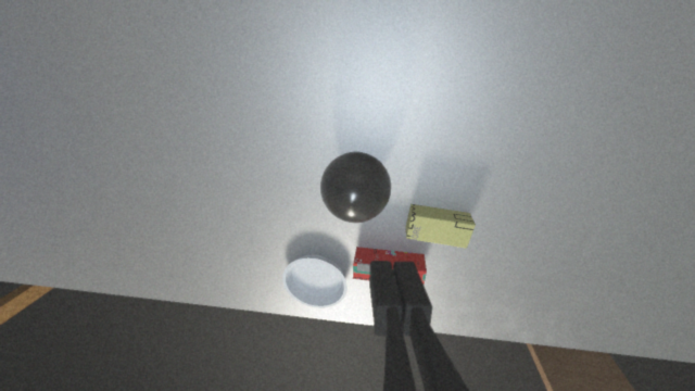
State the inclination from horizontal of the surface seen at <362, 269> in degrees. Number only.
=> 2
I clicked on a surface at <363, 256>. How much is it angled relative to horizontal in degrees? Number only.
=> 90
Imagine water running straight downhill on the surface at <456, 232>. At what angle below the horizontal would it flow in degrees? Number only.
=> 0
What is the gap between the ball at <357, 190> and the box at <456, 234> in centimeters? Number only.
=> 3.1
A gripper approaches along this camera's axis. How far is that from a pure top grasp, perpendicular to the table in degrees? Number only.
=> 28
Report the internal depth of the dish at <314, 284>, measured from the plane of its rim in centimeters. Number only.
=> 1.1
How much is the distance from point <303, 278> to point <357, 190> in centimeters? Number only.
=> 19.2
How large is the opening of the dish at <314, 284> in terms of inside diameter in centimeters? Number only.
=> 7.6
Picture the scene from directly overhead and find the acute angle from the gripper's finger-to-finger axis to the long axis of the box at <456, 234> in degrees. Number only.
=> 5
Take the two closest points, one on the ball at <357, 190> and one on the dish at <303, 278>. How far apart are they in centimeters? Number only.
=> 8.5
